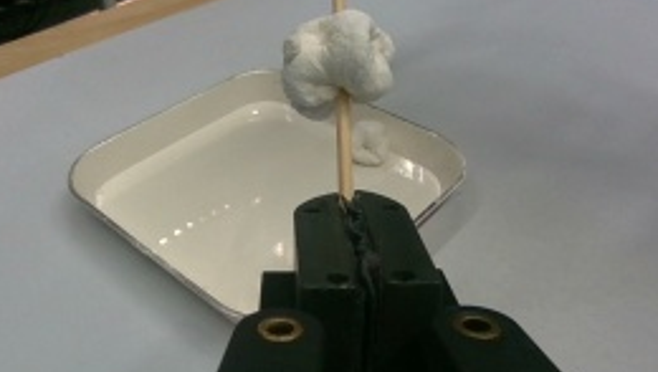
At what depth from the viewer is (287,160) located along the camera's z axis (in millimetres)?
292

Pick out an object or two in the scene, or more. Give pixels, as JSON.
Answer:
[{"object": "wooden skewer", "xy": [345, 148]}]

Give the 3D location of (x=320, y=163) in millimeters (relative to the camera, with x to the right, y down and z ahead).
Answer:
(-5, -12, 292)

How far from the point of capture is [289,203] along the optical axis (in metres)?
0.265

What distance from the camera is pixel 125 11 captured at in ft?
1.607

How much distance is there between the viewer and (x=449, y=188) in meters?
0.260

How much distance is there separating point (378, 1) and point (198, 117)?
9.17 inches

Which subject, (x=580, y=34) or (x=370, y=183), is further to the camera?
(x=580, y=34)

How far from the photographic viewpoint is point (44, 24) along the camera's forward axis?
72.47 inches

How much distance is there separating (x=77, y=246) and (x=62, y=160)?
69 millimetres

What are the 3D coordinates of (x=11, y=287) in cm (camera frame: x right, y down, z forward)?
(-13.3, 4.2, 21.8)

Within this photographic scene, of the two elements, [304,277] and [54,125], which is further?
[54,125]

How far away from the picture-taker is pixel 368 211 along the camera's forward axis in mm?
103

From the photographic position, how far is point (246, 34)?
16.35 inches

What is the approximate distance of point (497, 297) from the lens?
0.748ft

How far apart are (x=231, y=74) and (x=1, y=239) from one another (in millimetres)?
181

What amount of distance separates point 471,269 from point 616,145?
14.0 centimetres

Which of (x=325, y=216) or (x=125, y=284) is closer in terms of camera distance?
(x=325, y=216)
